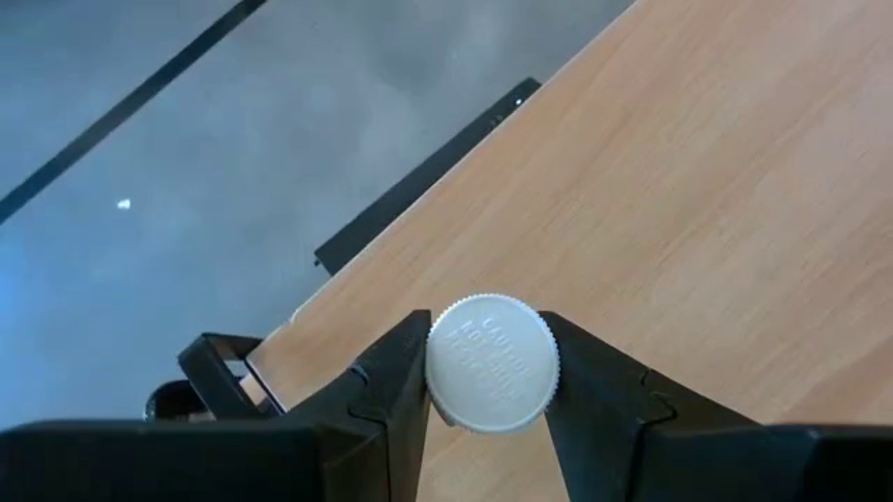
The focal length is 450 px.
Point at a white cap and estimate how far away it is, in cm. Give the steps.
Location: (491, 357)
Edge pixels: (492, 294), (492, 432)
Size in pixels = 432 - 294 = 138 px
Real size ≈ 2.7 cm
Depth = focal length · real size / size in pixels = 450 · 2.7 / 138 = 8.8 cm
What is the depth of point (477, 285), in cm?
15.9
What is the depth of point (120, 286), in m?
1.34
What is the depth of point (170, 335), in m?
1.28
